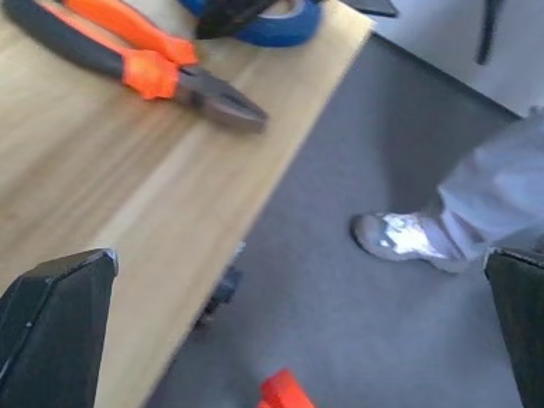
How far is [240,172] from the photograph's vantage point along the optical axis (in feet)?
0.949

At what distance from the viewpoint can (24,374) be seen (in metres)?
0.064

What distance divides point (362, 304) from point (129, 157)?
0.827m

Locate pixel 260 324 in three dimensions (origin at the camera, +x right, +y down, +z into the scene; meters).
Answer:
(-0.019, 0.201, 0.929)

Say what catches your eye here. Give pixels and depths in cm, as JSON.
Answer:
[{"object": "pliers", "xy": [137, 55], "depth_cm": 29.0}]

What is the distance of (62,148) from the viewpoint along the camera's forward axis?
0.842ft

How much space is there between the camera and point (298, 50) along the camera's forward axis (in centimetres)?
38.5

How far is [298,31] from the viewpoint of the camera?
38.3cm

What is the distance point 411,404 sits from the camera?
93.4 cm

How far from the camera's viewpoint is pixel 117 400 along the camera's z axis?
195mm

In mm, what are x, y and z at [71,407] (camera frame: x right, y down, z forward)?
(-29, 29, 78)

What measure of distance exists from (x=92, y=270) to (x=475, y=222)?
1.027 m

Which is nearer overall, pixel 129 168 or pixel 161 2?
pixel 129 168

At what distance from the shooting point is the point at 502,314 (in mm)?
101

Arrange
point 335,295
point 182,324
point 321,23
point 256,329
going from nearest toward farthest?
point 182,324 → point 321,23 → point 256,329 → point 335,295

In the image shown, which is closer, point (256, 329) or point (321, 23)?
point (321, 23)

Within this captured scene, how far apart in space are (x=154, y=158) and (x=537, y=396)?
21.8cm

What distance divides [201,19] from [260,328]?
0.665m
